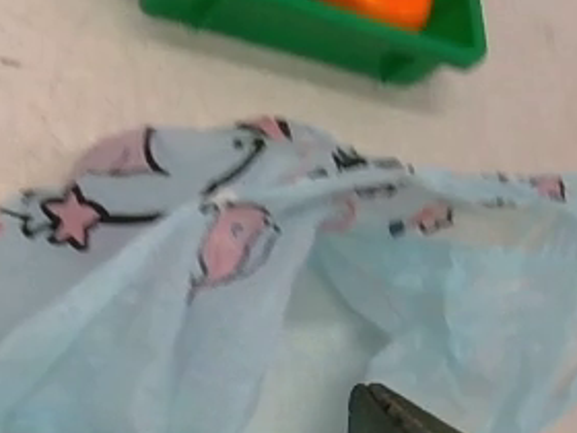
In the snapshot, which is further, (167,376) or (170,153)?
(170,153)

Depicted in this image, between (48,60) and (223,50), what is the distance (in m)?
0.12

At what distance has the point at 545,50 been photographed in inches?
29.04

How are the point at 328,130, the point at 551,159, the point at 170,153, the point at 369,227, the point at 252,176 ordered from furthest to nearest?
the point at 551,159 > the point at 328,130 > the point at 369,227 > the point at 170,153 > the point at 252,176

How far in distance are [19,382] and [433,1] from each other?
0.45m

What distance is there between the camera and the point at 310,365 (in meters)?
0.49

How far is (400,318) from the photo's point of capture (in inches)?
18.43

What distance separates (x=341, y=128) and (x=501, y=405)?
0.22m

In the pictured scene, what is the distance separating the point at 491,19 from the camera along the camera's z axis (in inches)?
28.09

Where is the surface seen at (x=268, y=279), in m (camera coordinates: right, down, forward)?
(-0.008, 0.024, 0.315)

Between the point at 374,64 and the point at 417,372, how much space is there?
232 millimetres

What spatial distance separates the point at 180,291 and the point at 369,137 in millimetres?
315

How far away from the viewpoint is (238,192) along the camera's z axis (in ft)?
1.08

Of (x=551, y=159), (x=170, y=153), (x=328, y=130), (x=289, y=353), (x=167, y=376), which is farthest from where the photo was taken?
(x=551, y=159)

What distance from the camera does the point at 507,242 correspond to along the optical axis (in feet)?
1.49

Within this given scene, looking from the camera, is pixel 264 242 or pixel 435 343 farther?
pixel 435 343

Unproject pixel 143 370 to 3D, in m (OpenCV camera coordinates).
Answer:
(-0.052, 0.055, 0.284)

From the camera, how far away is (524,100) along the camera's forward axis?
698 millimetres

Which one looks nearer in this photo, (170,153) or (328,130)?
(170,153)

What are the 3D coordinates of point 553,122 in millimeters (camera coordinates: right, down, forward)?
(210, -73, 707)

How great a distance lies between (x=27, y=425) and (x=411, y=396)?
22.8 cm

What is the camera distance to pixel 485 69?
0.69 meters

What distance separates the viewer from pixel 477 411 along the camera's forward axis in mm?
453
